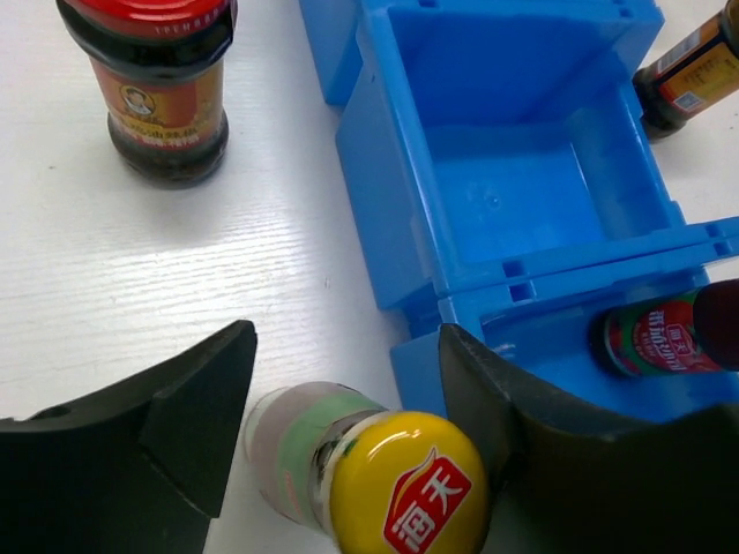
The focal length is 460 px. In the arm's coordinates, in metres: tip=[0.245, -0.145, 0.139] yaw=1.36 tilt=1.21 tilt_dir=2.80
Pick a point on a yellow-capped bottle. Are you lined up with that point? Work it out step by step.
Yellow-capped bottle: pixel (388, 481)
Going straight down, the gripper lands at: (280, 371)
Offset right in the image ~ -0.007 m (measured in the arm's xy plane; from this camera angle, the point appears right of the landing spot)
Offset up in the image ~ -0.040 m
Image right, in the arm's axes = (cos(yaw), sin(yaw)) = (cos(1.36), sin(1.36)) = (0.209, 0.978)
Image up, in the arm's axes = (-sin(yaw), cos(yaw)) = (-0.978, 0.209)
Move = offset right * image right + offset up * image up = -0.007 * (0.209, 0.978) + (-0.040) * (-0.978, 0.209) = (0.038, -0.015) m
Target = tip + move = (0.245, -0.145) + (0.038, -0.015) = (0.283, -0.160) m
Distance to move = sqrt(0.038**2 + (-0.015)**2) = 0.041 m
Lined up (within 0.02 m)? 0.041 >= 0.02, so no
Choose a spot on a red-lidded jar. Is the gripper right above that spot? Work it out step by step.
Red-lidded jar: pixel (155, 51)
Going straight down, the gripper lands at: (280, 371)
Offset right in the image ~ -0.072 m
Offset up in the image ~ 0.103 m
Image right, in the arm's axes = (cos(yaw), sin(yaw)) = (cos(1.36), sin(1.36)) = (0.209, 0.978)
Image up, in the arm's axes = (-sin(yaw), cos(yaw)) = (-0.978, 0.209)
Move = offset right * image right + offset up * image up = -0.072 * (0.209, 0.978) + 0.103 * (-0.978, 0.209) = (-0.116, -0.049) m
Target = tip + move = (0.245, -0.145) + (-0.116, -0.049) = (0.129, -0.194) m
Distance to move = sqrt((-0.116)**2 + (-0.049)**2) = 0.126 m
Lined up (within 0.02 m)? 0.126 >= 0.02, so no
